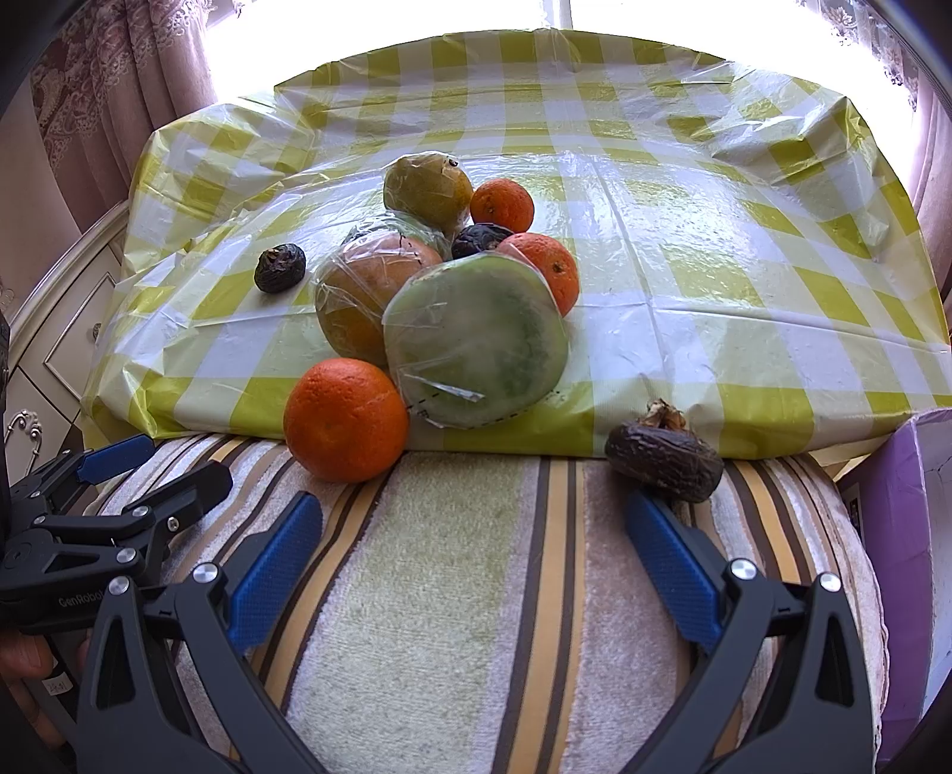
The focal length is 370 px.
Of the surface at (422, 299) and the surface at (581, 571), the surface at (581, 571) is lower.
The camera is 11.8 cm above the table.
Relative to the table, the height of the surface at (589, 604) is 1.9 cm.
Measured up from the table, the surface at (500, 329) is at 3.3 cm.
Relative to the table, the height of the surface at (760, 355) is 0.0 cm.
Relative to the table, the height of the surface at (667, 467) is 2.0 cm.
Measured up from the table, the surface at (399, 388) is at 2.3 cm.
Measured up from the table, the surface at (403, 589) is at 2.0 cm.
